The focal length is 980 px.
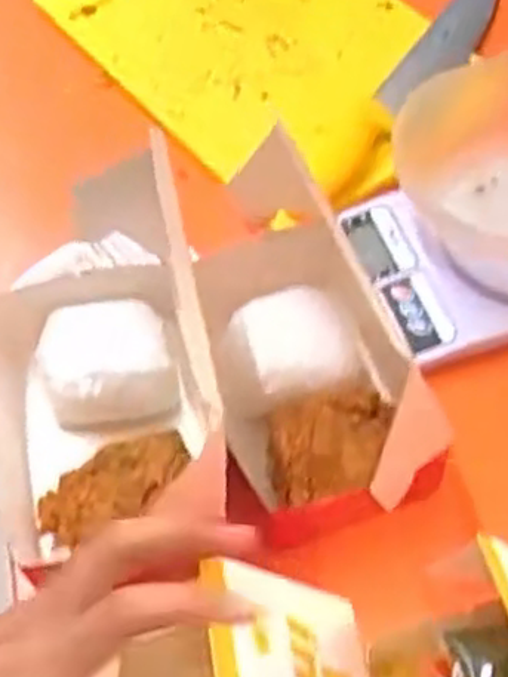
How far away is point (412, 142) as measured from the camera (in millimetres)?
741

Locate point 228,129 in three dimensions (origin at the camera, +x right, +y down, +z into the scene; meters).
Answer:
(-0.020, -0.167, 0.791)

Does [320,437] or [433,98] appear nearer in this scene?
[320,437]

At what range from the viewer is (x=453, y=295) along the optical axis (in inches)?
26.65

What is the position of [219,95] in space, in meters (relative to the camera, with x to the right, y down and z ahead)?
(-0.027, -0.198, 0.811)

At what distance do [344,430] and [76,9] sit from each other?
1.614 feet

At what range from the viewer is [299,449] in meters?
0.581

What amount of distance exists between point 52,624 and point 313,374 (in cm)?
27.5

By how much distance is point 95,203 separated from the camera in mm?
585

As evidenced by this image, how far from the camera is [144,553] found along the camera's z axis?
1.237ft

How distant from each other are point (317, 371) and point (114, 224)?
0.496 ft

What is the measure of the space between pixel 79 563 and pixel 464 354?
0.354m

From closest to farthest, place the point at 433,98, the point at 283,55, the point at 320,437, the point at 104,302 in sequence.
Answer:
the point at 320,437 → the point at 104,302 → the point at 433,98 → the point at 283,55

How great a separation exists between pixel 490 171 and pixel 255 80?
0.223 meters

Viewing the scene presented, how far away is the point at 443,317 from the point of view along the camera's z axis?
0.670 metres

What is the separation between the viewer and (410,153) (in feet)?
2.444

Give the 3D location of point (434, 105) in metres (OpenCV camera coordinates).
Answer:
(0.134, -0.171, 0.723)

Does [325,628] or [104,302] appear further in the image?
[104,302]

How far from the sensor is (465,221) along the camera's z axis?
26.07 inches

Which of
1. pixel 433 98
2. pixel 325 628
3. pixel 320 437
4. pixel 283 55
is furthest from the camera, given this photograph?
pixel 283 55

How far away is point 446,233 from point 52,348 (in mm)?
274

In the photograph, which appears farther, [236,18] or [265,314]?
[236,18]

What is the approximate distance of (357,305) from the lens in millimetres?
675
